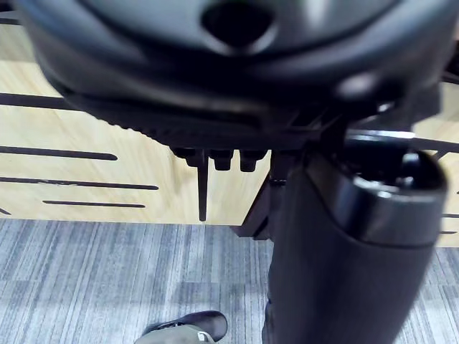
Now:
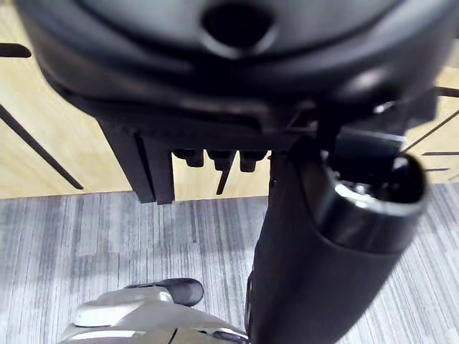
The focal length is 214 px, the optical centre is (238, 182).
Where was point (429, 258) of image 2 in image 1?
out of view
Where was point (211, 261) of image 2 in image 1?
hidden
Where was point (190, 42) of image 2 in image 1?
moved
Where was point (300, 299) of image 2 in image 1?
on the gripper
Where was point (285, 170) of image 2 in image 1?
on the gripper
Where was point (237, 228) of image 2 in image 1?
hidden
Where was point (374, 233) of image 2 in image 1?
on the gripper
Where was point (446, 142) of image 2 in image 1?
out of view
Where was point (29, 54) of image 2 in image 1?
hidden
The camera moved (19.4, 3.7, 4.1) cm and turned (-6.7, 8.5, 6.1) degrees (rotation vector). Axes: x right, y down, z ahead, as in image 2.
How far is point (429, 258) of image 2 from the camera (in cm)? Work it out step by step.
In image 1: out of view, so can't triangulate
Estimated depth ~ 79.3 cm
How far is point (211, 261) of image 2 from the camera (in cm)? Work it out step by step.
In image 1: hidden, so can't triangulate
Estimated depth ~ 61.2 cm
